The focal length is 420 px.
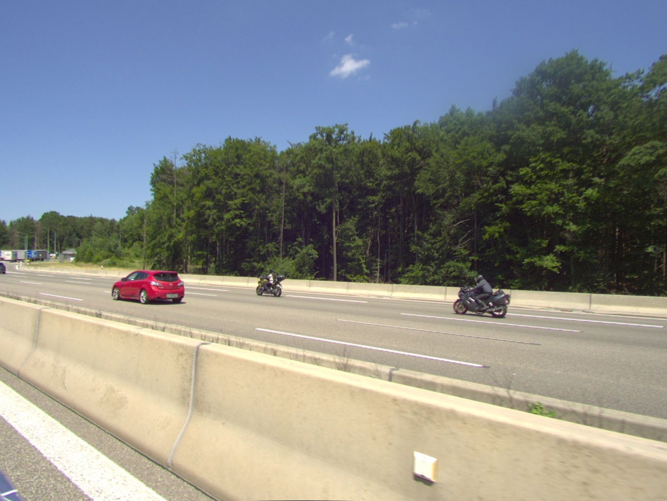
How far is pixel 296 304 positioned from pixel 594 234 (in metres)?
35.9

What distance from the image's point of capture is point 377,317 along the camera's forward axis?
15.6 meters

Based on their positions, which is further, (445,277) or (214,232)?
(214,232)

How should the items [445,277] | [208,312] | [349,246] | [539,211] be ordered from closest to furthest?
1. [208,312]
2. [539,211]
3. [445,277]
4. [349,246]

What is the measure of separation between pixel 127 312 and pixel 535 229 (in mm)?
44528

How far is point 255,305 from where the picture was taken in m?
19.6

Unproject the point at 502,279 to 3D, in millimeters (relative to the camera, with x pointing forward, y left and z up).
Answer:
(45181, -17768, -2907)

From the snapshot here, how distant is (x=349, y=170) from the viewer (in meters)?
65.5

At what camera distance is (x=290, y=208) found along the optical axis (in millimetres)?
78376

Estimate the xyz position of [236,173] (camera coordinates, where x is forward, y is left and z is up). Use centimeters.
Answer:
(7350, 1755, 1341)

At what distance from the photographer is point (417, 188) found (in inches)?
2235

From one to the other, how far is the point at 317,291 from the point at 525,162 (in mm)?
28257

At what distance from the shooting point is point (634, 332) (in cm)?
1329

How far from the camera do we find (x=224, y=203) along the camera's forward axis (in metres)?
77.2

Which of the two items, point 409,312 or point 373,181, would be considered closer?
point 409,312

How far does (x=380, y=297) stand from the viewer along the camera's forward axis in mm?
27184

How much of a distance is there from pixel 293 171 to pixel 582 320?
5891 centimetres

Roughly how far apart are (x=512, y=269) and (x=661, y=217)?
1409cm

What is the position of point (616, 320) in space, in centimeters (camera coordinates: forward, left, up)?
(1718, -1109, -267)

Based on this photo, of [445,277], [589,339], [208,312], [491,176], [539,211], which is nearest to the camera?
[589,339]

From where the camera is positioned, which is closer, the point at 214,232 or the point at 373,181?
the point at 373,181

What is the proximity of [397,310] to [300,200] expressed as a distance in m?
53.0

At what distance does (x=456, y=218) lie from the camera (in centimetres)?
4799
